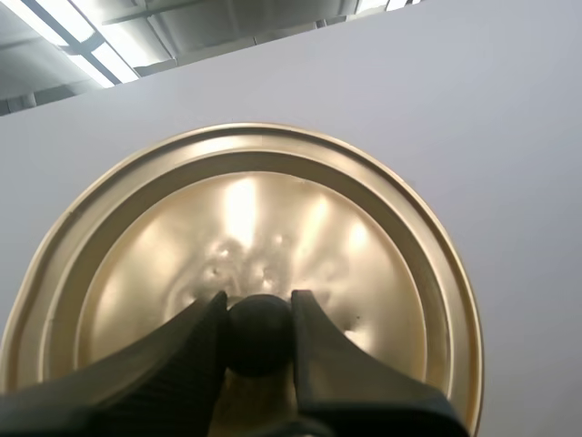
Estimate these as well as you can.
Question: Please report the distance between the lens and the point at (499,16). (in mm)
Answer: 316mm.

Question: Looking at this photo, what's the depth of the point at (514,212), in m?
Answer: Approximately 0.27m.

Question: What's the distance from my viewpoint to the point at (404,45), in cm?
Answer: Estimated at 31cm.

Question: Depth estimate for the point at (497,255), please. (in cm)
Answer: Estimated at 26cm.

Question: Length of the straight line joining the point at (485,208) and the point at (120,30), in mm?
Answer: 3100mm or so.

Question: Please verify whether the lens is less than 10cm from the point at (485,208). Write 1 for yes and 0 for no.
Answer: 0

